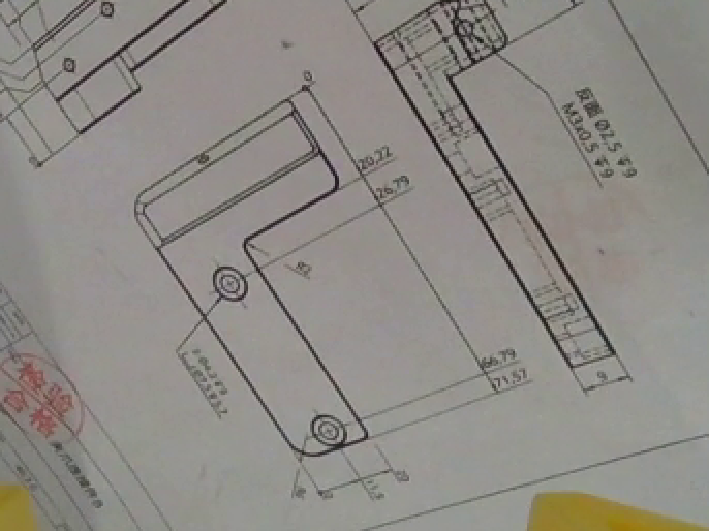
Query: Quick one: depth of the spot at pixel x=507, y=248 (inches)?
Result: 5.5 in
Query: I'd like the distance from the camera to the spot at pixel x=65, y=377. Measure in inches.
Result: 7.2 in
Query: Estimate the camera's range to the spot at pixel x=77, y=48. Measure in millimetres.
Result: 148 mm
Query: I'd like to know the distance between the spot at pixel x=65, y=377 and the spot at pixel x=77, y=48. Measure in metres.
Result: 0.076 m
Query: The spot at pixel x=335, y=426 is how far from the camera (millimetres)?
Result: 166 mm
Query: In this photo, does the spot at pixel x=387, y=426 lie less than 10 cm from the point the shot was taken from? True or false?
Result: false
